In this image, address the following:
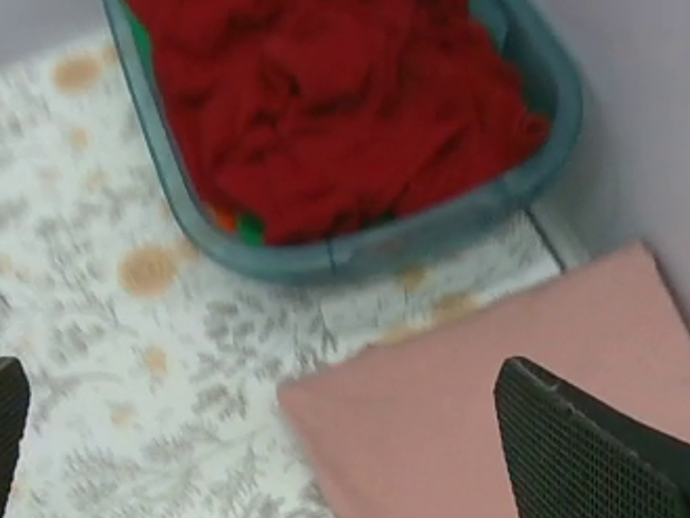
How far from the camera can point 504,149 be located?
0.482 m

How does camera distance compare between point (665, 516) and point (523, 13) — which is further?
point (523, 13)

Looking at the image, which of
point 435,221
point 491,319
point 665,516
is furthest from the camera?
point 491,319

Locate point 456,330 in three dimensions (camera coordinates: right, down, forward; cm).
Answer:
(6.3, 4.2, 48.6)

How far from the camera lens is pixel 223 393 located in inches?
19.71

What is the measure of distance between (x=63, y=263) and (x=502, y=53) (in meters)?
0.324

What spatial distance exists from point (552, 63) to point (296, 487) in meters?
0.286

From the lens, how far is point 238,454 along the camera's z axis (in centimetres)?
48.1

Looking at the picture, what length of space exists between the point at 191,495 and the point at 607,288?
26.6 cm

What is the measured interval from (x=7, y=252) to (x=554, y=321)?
14.57 inches

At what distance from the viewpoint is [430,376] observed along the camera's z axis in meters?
0.471

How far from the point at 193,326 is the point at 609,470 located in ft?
1.446

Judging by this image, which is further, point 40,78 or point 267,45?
point 40,78

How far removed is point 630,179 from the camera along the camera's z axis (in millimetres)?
487

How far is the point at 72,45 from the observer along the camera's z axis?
26.08 inches

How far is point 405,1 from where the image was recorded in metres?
0.558

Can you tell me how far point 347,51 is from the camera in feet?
1.610

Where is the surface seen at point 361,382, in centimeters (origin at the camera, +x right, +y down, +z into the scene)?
(0.9, 7.1, 47.2)

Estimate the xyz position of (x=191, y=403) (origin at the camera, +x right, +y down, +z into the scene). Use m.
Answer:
(-0.094, 0.089, 0.499)

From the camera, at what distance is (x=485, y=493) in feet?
1.437

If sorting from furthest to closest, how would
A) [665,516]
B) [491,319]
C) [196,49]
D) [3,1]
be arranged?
[3,1] → [196,49] → [491,319] → [665,516]

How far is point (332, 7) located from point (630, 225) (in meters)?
0.225

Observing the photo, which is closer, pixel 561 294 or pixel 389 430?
pixel 389 430
